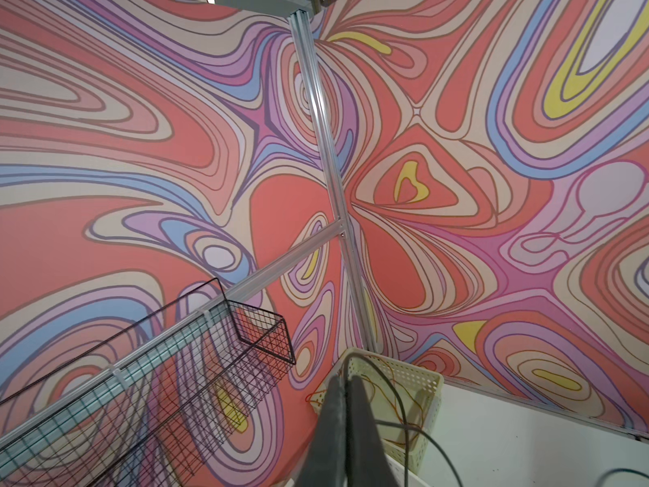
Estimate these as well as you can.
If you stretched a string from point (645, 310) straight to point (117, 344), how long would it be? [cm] about 92.3 centimetres
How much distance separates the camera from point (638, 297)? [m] about 0.473 metres
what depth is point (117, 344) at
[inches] about 17.2 inches
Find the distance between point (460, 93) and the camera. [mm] about 523 millimetres
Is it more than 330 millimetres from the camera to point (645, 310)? yes
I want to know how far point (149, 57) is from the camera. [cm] about 46.3 centimetres
